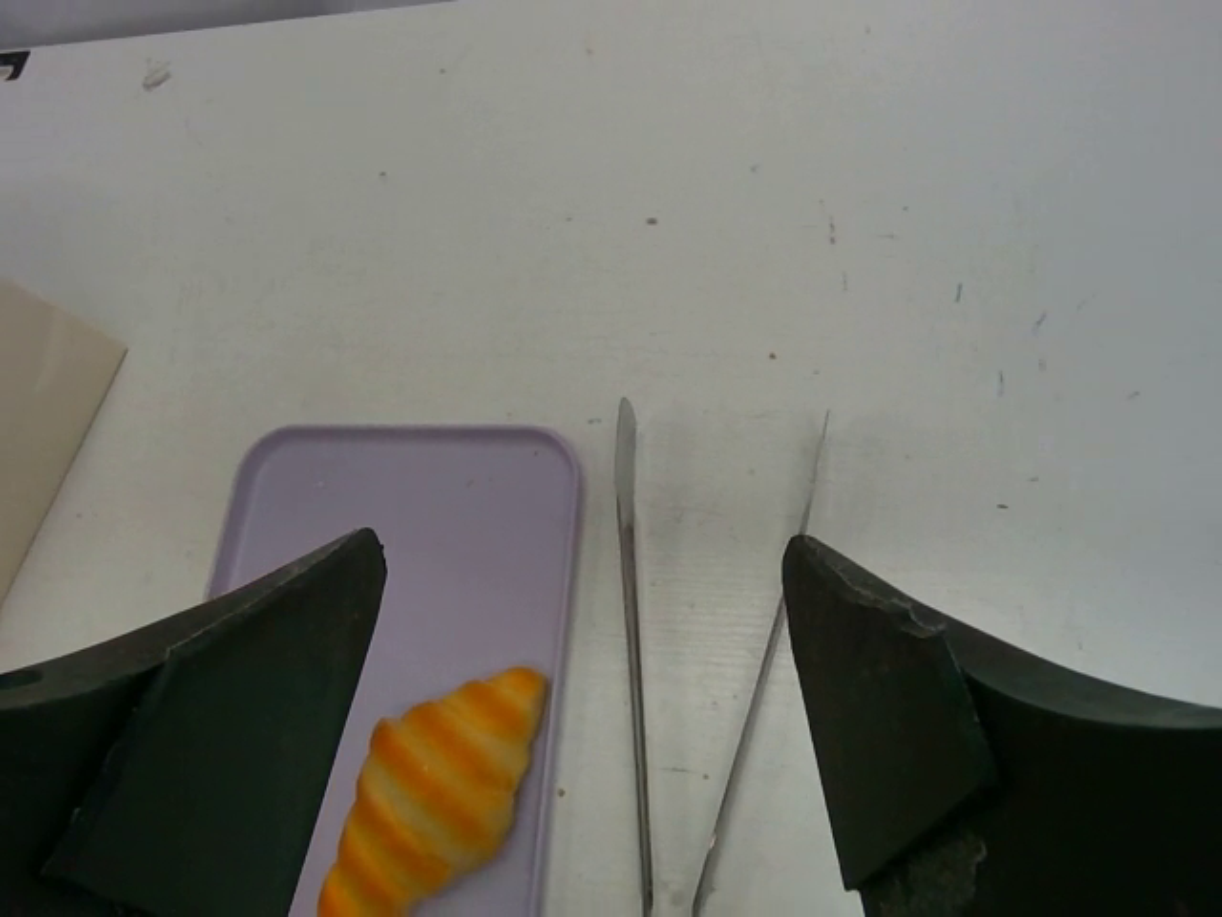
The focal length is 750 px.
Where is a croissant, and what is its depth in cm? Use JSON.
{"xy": [430, 816], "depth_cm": 33.7}
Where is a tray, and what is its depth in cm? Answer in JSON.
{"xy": [468, 507], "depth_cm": 43.6}
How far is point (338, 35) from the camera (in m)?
0.60
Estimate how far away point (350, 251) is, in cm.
52.1
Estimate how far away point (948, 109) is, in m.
0.47
